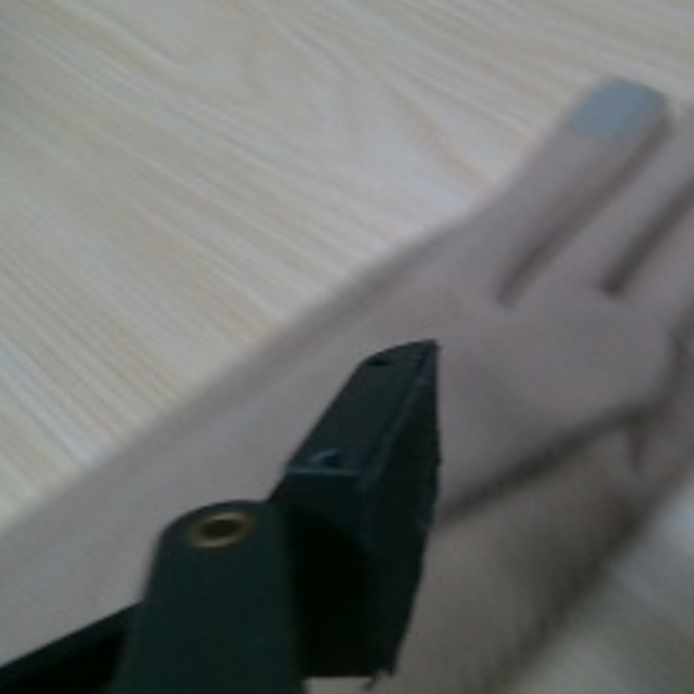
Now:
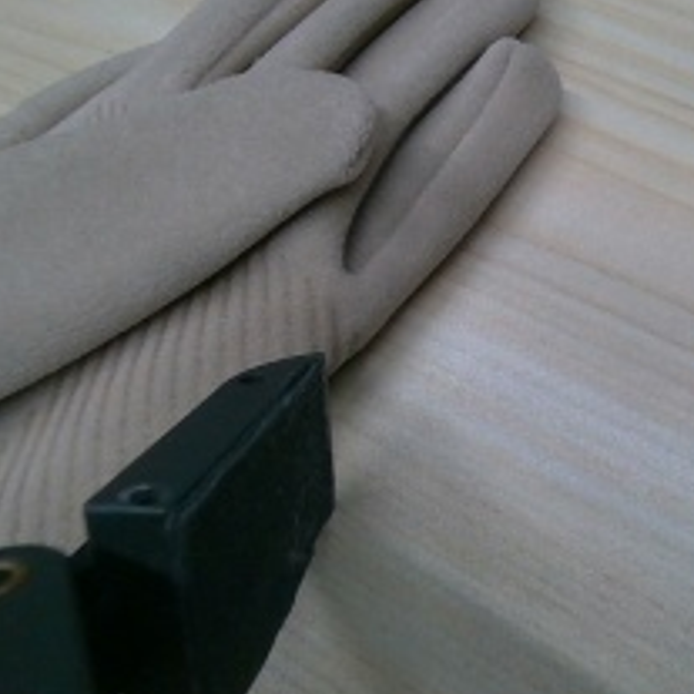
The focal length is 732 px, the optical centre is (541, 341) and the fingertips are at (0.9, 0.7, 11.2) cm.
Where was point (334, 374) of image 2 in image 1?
[616, 538]
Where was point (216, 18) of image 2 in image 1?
[517, 219]
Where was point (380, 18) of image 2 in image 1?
[651, 229]
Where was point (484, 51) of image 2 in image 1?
out of view
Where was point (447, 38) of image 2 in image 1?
out of view
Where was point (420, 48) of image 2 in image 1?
[684, 262]
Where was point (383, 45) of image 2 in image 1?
[655, 257]
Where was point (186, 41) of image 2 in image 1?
[493, 237]
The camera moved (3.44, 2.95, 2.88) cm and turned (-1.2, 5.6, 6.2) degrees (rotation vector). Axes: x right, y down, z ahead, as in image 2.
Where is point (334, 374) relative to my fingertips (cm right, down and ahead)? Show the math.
Match in image 1: (616, 538)
Lens distortion: small
Without the rotation = (616, 538) rotated by (1.2, -5.6, -6.2) degrees = (564, 515)
Shift in x = 564 - 334 = 230 px
Pixels from centre = 564 - 541 = 23 px
Depth = (focal length · move right - pixels from centre · move ahead) / shift = (732 · 3.44 - 23 · 2.88) / 230 = (2518.08 - 66.24) / 230 = 2451.84 / 230 = 10.7 cm
Right of the camera = (x - centre x) · depth / focal length = (334 - 541) · 10.7 / 732 = -3.0 cm
Down from the camera = (y - centre y) · depth / focal length = (374 - 341) · 10.7 / 732 = 0.5 cm
From the fingertips = (right, down, depth) - fingertips = (-3.0, 0.5, 10.7) - (0.9, 0.7, 11.2) = (-3.9, -0.2, -0.5) cm
Between the fingers? maybe
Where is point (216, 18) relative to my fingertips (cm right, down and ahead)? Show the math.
Match in image 1: (517, 219)
Lens distortion: small
Without the rotation = (517, 219) rotated by (1.2, -5.6, -6.2) degrees = (431, 209)
Shift in x = 431 - 216 = 215 px
Pixels from centre = 431 - 541 = -110 px
Depth = (focal length · move right - pixels from centre · move ahead) / shift = (732 · 3.44 - (-110) · 2.88) / 215 = (2518.08 - (-316.8)) / 215 = 2834.88 / 215 = 13.2 cm
Right of the camera = (x - centre x) · depth / focal length = (216 - 541) · 13.2 / 732 = -5.9 cm
Down from the camera = (y - centre y) · depth / focal length = (18 - 341) · 13.2 / 732 = -5.8 cm
From the fingertips = (right, down, depth) - fingertips = (-5.9, -5.8, 13.2) - (0.9, 0.7, 11.2) = (-6.8, -6.5, 2.0) cm
Between the fingers? no
